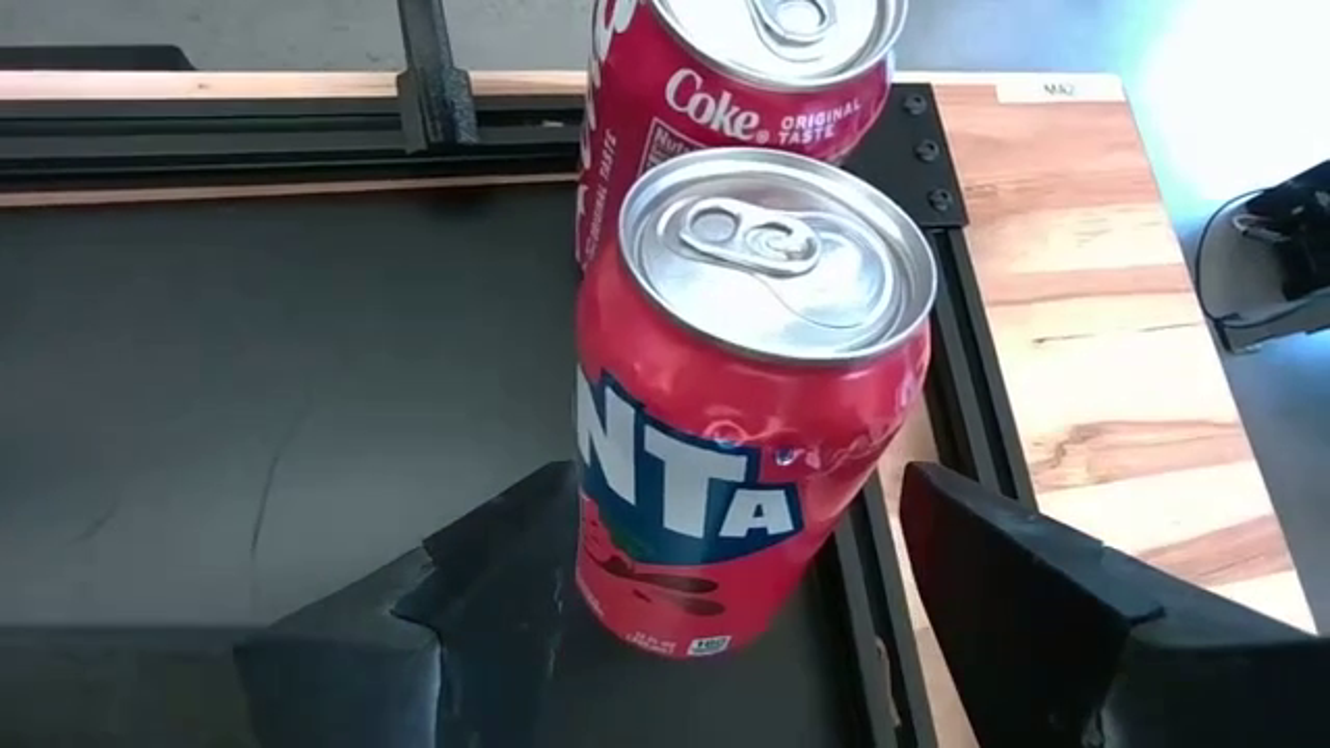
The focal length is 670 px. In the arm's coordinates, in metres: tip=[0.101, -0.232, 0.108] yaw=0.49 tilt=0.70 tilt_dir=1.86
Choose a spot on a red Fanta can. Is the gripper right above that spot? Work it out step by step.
Red Fanta can: at (742, 395)
Going straight down, the gripper lands at: (738, 490)
Error right in the picture ≈ -0.003 m
Error up in the picture ≈ 0.012 m
Picture right, in the arm's axes = (cos(yaw), sin(yaw)) = (cos(0.49), sin(0.49)) = (0.882, 0.471)
Picture up, in the arm's axes = (-sin(yaw), cos(yaw)) = (-0.471, 0.882)
Move = error right × picture right + error up × picture up = -0.003 × (0.882, 0.471) + 0.012 × (-0.471, 0.882) = (-0.008, 0.009) m
New position = tip + move = (0.101, -0.232) + (-0.008, 0.009) = (0.093, -0.223) m
Length of the move = √((-0.008)² + 0.009²) = 0.012 m
Lined up (within 0.02 m)? 0.012 < 0.02, so yes
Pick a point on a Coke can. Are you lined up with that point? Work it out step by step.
Coke can: at (740, 75)
Going straight down, the gripper lands at: (738, 490)
Error right in the picture ≈ 0.000 m
Error up in the picture ≈ 0.075 m
Picture right, in the arm's axes = (cos(yaw), sin(yaw)) = (cos(0.49), sin(0.49)) = (0.882, 0.471)
Picture up, in the arm's axes = (-sin(yaw), cos(yaw)) = (-0.471, 0.882)
Move = error right × picture right + error up × picture up = 0.000 × (0.882, 0.471) + 0.075 × (-0.471, 0.882) = (-0.035, 0.066) m
New position = tip + move = (0.101, -0.232) + (-0.035, 0.066) = (0.066, -0.166) m
Length of the move = √((-0.035)² + 0.066²) = 0.075 m
Lined up (within 0.02 m)? 0.075 ≥ 0.02, so no
